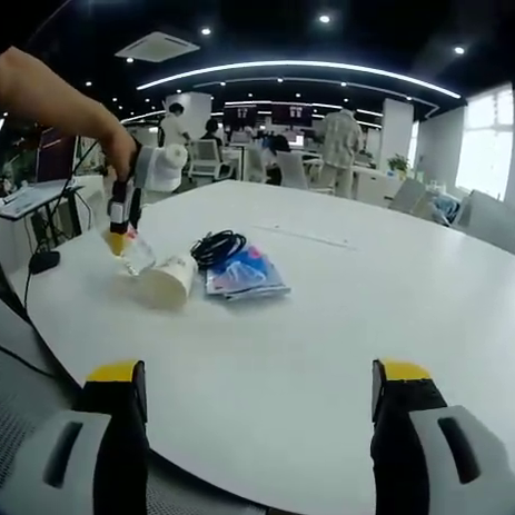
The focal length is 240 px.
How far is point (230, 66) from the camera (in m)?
3.369
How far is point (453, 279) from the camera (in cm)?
45.6
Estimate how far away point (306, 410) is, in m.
0.210
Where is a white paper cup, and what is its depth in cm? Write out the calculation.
Location: (167, 283)
Opposite edges: (164, 263), (180, 306)
Size in the image = sqrt((180 - 164)^2 + (306 - 263)^2) = 46 px
Real size ≈ 6.8 cm
Distance = focal length * real size / size in the image = 240 * 6.8 / 46 = 35.5 cm
